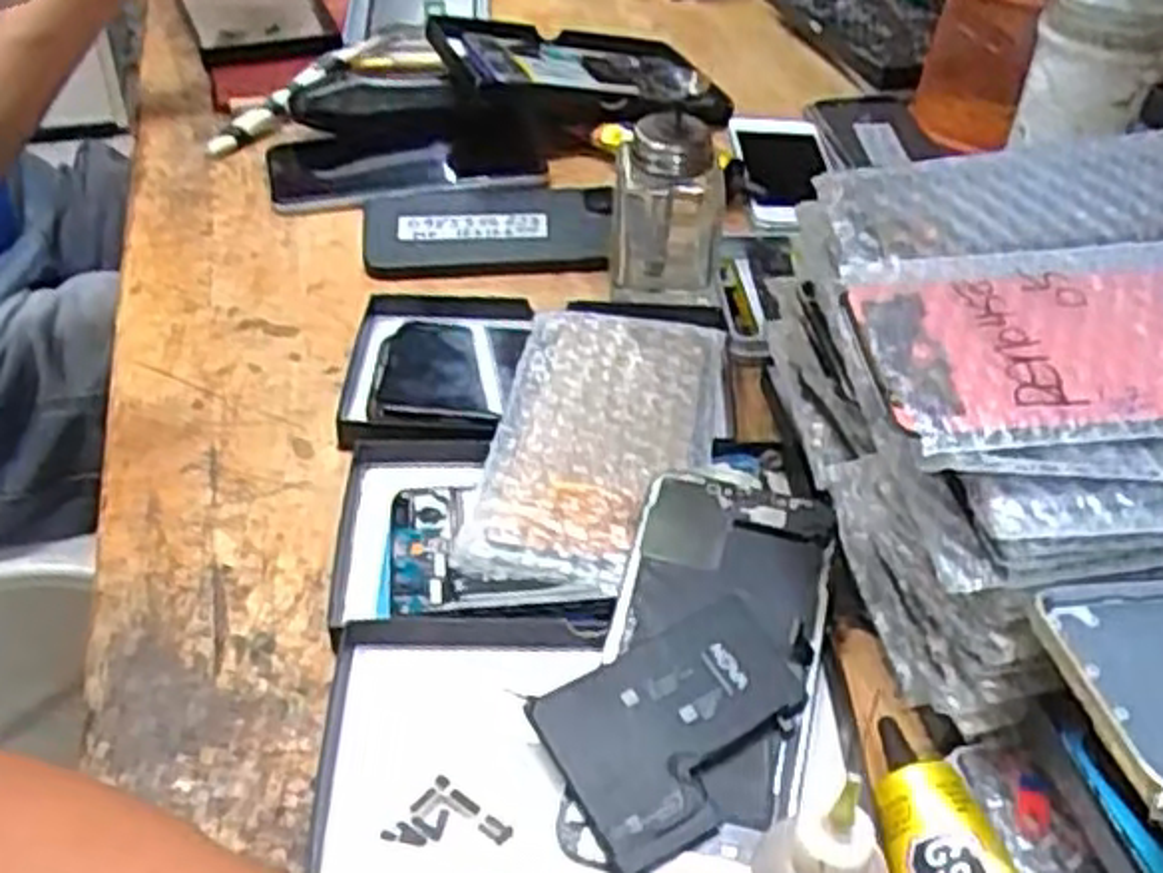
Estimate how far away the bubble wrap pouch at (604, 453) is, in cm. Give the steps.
Edge pixels: (647, 319), (554, 581)
Physical span across the line of sight ≈ 12.0 cm
Apparent span = sqrt((647 - 554)^2 + (581 - 319)^2) = 278 px
Focal length ≈ 1180 px
Depth = focal length * physical span / apparent span = 1180 * 12.0 / 278 = 50.9 cm
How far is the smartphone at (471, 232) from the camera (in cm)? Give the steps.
Edge pixels: (362, 237), (610, 226)
Physical span across the line of sight ≈ 14.1 cm
Apparent span = sqrt((610 - 362)^2 + (237 - 226)^2) = 248 px
Depth = focal length * physical span / apparent span = 1180 * 14.1 / 248 = 67.1 cm
